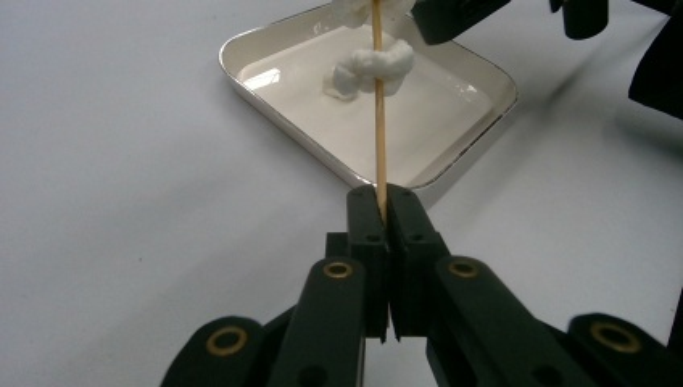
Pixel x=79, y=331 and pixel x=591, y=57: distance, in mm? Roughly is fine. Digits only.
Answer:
405
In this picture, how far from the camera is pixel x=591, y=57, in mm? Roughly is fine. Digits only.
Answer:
310
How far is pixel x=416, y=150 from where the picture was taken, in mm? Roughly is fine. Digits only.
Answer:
202
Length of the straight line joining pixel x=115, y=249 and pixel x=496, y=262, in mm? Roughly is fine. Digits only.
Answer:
170
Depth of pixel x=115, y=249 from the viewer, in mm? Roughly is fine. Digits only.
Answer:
143
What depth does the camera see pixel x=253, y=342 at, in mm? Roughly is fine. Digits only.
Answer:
55
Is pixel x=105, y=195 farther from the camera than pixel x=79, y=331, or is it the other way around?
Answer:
pixel x=105, y=195
